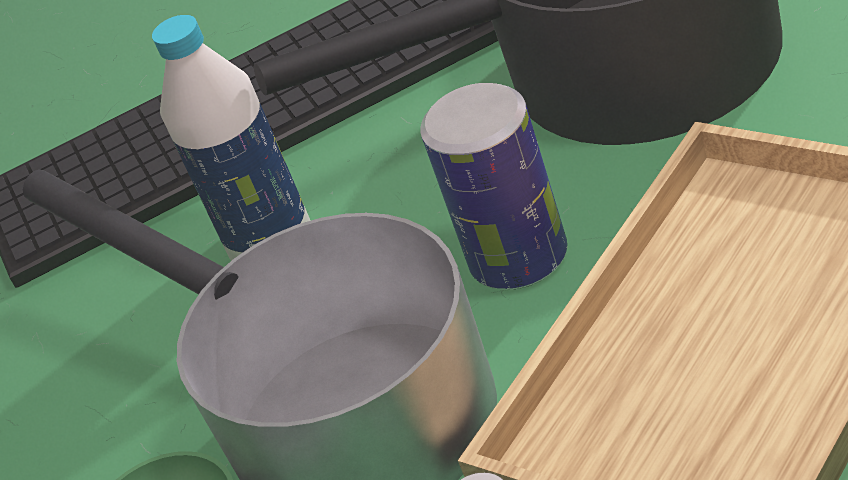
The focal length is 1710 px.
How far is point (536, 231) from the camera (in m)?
1.060
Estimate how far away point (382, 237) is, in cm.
103.8
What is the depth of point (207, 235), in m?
1.220
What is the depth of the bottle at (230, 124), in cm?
111.0
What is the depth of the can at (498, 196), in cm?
108.8
